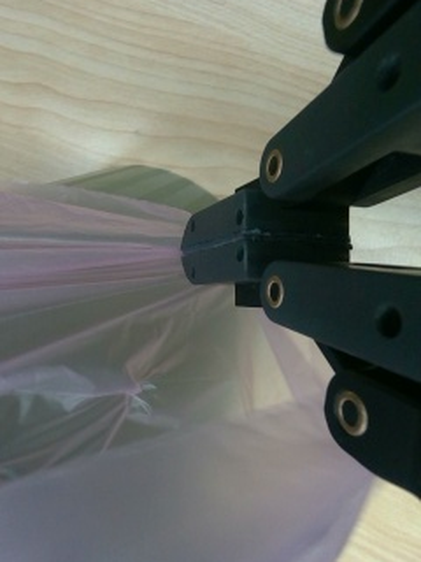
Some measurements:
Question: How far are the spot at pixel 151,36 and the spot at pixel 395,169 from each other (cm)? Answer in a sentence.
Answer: It's about 17.5 cm.

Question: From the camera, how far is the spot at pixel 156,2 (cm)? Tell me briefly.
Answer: About 18.5 cm from the camera.

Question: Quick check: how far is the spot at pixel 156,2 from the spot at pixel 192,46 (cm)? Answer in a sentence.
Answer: My estimate is 2.6 cm.

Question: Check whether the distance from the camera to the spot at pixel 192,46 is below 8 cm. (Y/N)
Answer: N

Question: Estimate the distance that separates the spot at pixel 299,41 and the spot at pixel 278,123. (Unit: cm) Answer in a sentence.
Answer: My estimate is 3.6 cm.

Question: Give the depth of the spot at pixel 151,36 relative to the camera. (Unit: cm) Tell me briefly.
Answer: Somewhere near 19.4 cm.

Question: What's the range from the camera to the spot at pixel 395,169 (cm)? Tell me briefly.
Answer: Close to 6.8 cm.

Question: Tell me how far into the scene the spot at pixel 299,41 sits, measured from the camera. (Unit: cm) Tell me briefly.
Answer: Depth: 17.3 cm.

